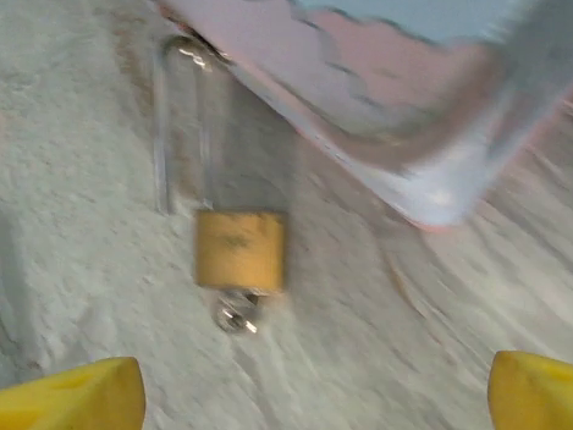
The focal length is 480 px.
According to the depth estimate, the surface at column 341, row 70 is 8.6 centimeters from the camera.
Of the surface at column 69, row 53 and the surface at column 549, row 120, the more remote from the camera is the surface at column 69, row 53.
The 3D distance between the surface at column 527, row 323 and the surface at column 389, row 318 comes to 3.8 centimeters.
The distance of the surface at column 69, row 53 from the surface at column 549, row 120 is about 22.8 centimeters.
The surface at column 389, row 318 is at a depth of 14.4 centimeters.
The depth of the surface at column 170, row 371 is 17.0 centimeters.
